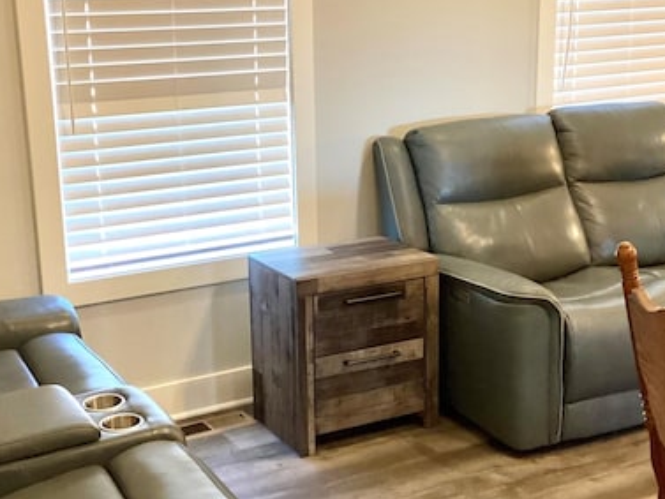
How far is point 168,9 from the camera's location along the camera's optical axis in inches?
126

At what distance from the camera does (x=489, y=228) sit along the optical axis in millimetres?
3535

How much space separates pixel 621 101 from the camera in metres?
4.17

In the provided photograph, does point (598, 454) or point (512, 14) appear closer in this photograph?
point (598, 454)

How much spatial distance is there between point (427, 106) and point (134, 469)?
6.97ft

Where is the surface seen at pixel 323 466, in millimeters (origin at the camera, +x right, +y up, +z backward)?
(-30, -709, -3136)

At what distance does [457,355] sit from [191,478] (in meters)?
1.48

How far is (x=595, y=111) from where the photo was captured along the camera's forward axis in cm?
388

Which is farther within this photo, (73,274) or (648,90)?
(648,90)

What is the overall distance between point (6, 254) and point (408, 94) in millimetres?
1627

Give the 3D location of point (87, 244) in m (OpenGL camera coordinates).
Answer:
(-0.84, 0.02, -3.24)

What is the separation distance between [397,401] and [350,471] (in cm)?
33

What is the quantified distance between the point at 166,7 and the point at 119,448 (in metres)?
1.61

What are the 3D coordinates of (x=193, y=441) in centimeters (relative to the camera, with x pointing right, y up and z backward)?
(-49, -67, -333)

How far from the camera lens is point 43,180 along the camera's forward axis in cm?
309

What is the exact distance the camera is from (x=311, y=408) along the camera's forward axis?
3.14m

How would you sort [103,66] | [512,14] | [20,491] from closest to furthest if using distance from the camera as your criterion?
[20,491] < [103,66] < [512,14]

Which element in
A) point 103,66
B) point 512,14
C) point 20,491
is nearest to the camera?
point 20,491

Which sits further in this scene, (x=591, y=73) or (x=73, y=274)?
(x=591, y=73)

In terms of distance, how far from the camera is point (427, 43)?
3.73 meters

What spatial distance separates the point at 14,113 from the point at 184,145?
596 millimetres

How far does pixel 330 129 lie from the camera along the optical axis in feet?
11.8

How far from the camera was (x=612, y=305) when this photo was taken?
10.3 feet
